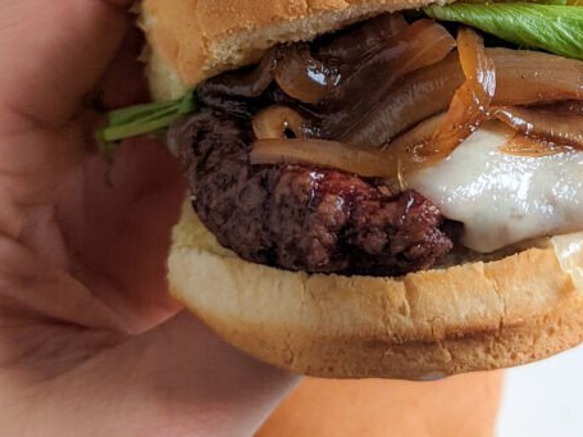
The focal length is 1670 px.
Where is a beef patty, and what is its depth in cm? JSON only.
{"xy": [305, 208], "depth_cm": 25.3}
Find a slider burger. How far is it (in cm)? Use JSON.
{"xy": [410, 117], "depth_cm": 26.1}
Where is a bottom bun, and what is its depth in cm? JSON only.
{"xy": [422, 301], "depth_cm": 25.3}
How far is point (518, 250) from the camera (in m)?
0.26
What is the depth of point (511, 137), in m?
0.27
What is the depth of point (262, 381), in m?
0.27
